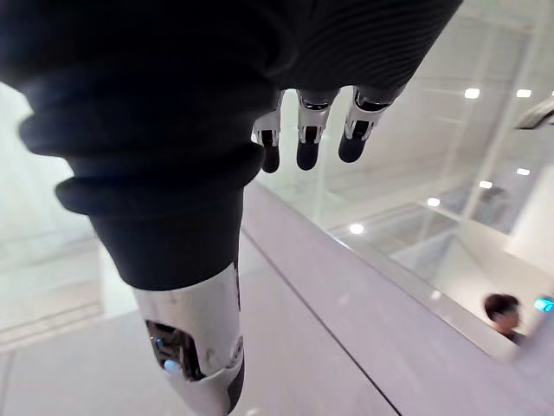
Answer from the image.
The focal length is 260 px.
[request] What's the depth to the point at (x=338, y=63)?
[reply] 3 in.
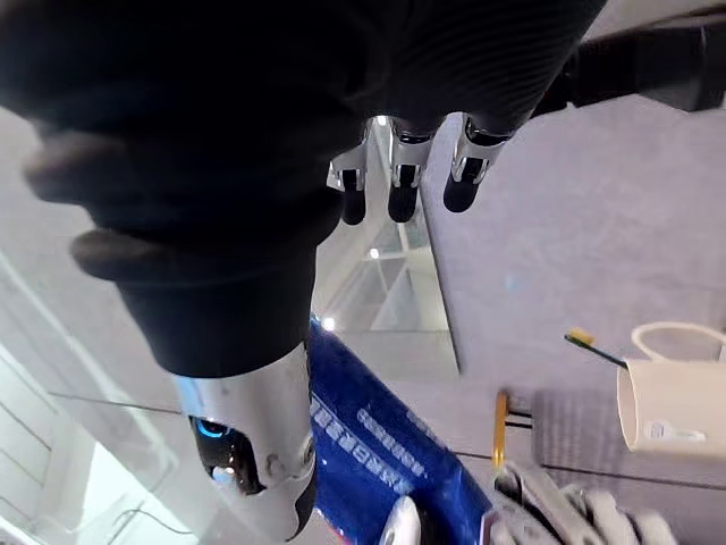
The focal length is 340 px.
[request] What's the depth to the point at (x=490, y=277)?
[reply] 18 in.
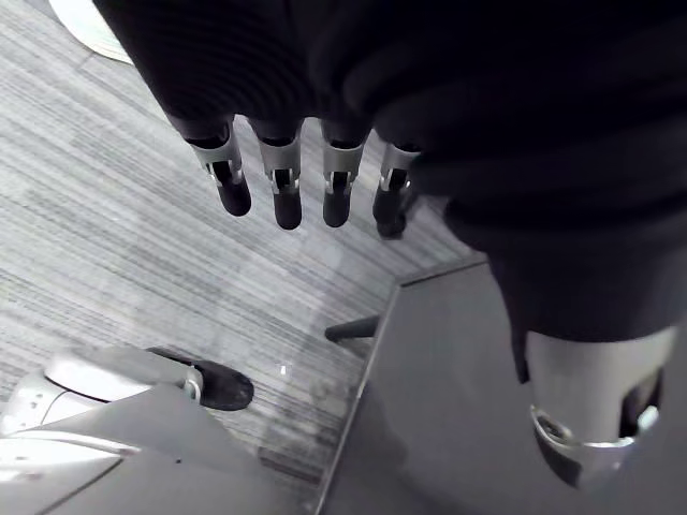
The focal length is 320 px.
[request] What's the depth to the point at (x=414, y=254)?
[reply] 30 in.
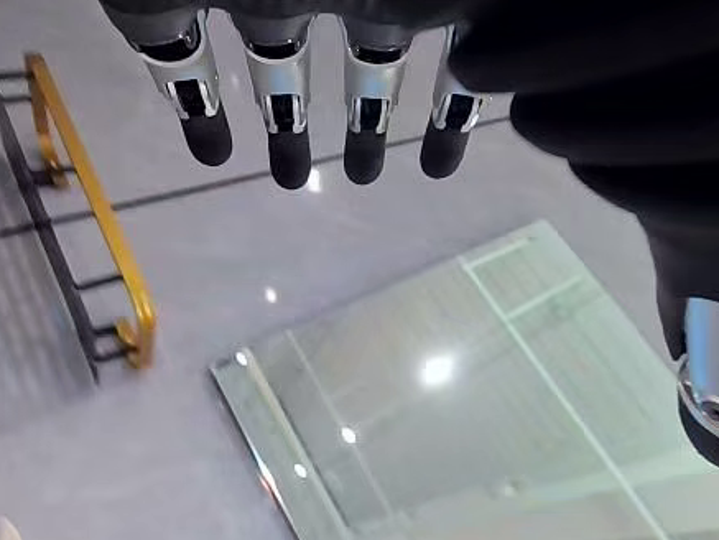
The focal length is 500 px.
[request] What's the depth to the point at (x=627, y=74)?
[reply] 2 in.
